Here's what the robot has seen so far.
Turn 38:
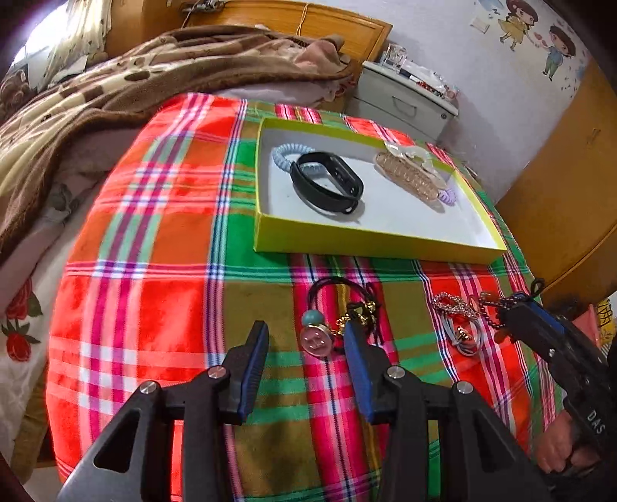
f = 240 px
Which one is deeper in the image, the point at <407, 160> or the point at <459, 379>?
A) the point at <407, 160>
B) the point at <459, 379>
A
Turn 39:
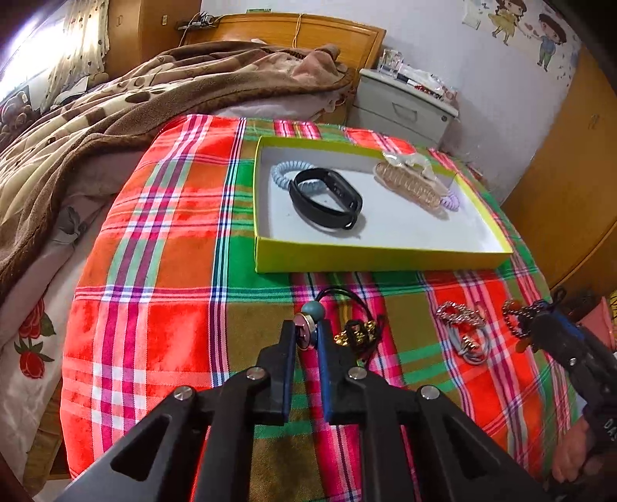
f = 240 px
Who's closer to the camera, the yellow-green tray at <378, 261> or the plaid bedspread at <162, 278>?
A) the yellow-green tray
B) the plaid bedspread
B
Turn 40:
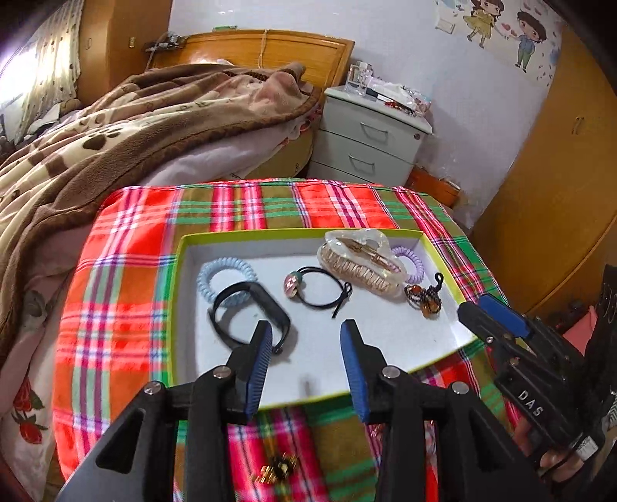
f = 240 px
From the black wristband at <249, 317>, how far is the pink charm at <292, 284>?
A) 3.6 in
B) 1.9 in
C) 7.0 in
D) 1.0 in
B
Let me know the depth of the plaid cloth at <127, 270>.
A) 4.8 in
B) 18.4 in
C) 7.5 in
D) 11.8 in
C
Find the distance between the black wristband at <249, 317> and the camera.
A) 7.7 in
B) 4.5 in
A
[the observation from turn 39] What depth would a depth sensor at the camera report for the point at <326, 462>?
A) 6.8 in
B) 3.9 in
B
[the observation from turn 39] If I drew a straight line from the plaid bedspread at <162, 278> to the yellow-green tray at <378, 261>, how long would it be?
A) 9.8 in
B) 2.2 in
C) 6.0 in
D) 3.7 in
C
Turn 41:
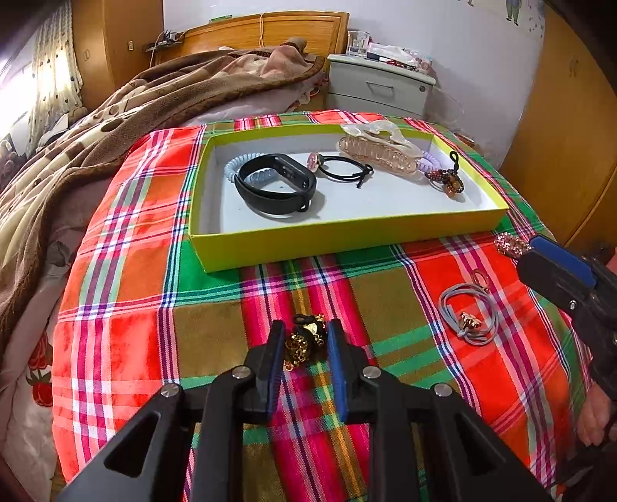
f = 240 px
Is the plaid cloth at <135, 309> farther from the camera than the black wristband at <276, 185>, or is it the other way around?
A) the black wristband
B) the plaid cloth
A
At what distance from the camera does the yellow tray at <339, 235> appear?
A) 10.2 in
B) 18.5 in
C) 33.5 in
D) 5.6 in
D
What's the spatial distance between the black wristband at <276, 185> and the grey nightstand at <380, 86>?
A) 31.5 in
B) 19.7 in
A
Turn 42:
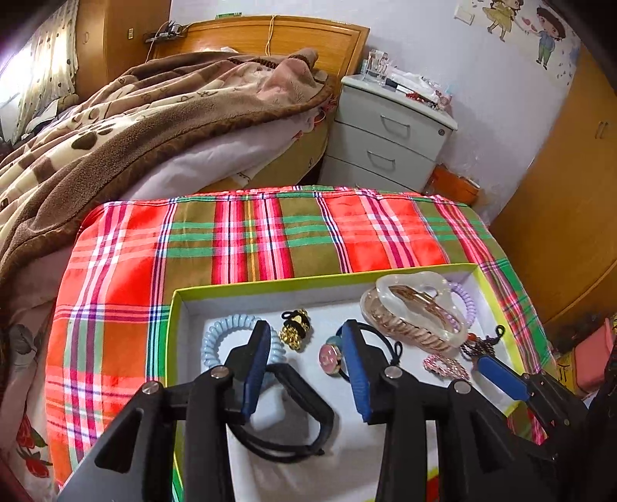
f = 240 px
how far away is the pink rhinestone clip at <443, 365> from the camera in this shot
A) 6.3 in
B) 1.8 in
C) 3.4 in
A
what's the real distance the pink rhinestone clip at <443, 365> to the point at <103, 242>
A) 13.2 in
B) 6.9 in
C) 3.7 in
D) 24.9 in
A
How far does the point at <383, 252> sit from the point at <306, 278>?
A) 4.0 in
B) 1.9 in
A
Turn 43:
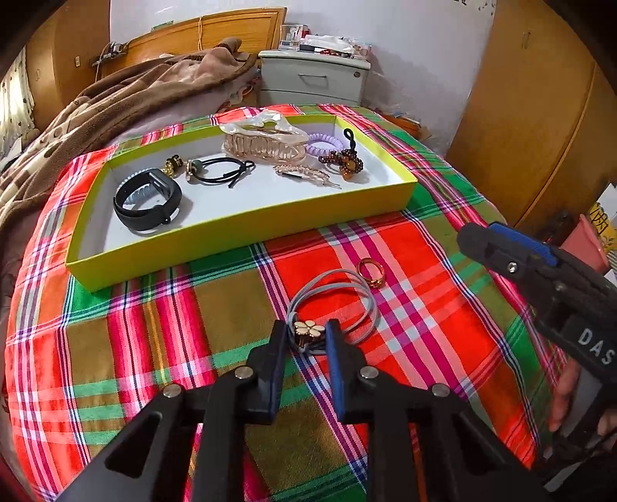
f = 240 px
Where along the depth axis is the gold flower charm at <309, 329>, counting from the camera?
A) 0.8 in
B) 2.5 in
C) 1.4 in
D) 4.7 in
D
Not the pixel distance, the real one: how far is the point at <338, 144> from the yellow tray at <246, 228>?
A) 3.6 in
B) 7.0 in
B
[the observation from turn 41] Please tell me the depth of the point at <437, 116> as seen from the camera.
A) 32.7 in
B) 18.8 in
A
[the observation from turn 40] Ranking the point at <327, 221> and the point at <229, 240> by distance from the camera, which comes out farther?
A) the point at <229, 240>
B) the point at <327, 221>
B
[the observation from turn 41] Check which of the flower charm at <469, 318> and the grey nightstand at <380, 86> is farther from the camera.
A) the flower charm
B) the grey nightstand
B
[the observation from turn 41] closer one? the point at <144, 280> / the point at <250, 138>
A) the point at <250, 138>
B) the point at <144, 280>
B
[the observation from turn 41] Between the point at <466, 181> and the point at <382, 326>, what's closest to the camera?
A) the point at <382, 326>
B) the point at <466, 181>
A
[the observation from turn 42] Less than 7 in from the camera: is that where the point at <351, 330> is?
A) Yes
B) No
A
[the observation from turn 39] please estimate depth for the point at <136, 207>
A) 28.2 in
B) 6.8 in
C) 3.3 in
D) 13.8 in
B
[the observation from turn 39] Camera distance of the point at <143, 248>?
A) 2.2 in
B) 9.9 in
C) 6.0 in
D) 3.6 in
C
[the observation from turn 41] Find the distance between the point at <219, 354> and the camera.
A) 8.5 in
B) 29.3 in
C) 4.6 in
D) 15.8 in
C
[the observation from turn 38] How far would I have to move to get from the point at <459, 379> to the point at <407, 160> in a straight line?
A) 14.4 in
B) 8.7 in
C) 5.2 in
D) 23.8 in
B
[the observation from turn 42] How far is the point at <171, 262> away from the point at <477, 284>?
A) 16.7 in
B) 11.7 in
B
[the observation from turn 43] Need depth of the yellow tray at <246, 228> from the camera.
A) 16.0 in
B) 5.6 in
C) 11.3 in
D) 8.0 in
B
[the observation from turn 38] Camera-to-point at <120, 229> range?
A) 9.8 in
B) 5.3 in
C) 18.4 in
B
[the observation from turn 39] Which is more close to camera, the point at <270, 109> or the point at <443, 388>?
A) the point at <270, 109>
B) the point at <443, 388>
B
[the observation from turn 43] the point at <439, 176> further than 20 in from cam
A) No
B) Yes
A
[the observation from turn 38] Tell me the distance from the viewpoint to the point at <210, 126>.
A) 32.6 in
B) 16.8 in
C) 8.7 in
C
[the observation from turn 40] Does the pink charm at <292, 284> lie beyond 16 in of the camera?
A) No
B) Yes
A
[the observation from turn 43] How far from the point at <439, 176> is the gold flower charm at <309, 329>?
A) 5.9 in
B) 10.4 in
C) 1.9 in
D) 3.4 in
B
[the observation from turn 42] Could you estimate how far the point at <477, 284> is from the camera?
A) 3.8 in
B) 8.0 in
B
